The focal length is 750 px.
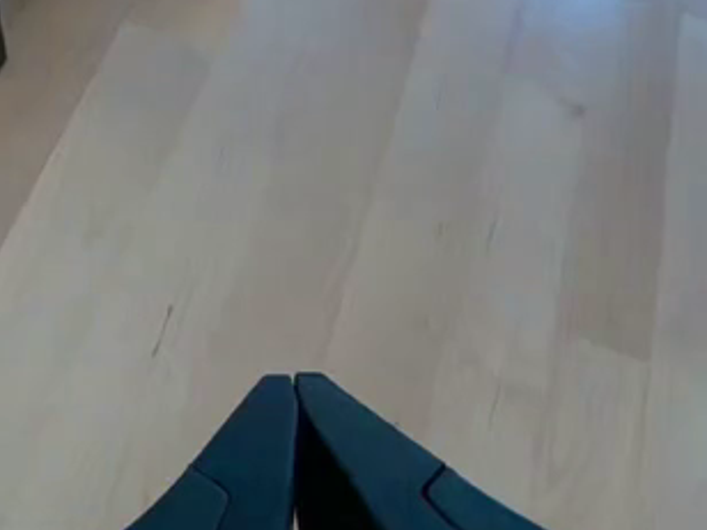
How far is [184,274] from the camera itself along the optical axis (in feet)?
0.999

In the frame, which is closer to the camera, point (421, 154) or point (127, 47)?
point (127, 47)

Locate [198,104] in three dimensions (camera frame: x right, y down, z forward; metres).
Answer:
(-0.072, -0.075, 0.340)

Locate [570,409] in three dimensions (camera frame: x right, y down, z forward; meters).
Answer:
(0.090, 0.062, 0.337)

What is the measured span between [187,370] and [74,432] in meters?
0.050

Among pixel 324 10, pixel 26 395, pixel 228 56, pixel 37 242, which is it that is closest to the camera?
pixel 26 395

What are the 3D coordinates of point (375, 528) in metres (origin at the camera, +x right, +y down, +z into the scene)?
(0.002, 0.023, 0.065)

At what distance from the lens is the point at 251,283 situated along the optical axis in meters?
0.312

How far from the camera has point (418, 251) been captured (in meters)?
0.345

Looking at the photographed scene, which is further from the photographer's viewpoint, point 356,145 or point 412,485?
point 356,145

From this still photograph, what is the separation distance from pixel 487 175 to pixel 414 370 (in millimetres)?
110

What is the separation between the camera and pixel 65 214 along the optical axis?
29.8 centimetres

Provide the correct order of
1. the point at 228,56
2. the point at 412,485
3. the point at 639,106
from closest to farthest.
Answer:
the point at 412,485 < the point at 228,56 < the point at 639,106

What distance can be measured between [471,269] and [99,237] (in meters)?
0.166

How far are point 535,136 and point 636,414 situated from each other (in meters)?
0.141

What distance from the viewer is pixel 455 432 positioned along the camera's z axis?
31.5 centimetres

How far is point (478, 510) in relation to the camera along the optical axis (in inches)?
2.69

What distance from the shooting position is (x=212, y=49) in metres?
0.356

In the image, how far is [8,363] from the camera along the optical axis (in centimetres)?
26.6

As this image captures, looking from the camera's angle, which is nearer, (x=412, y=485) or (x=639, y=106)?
(x=412, y=485)

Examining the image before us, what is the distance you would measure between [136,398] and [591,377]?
19.7 cm

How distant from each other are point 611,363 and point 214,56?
0.230 m

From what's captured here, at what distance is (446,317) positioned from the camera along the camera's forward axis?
0.335 m
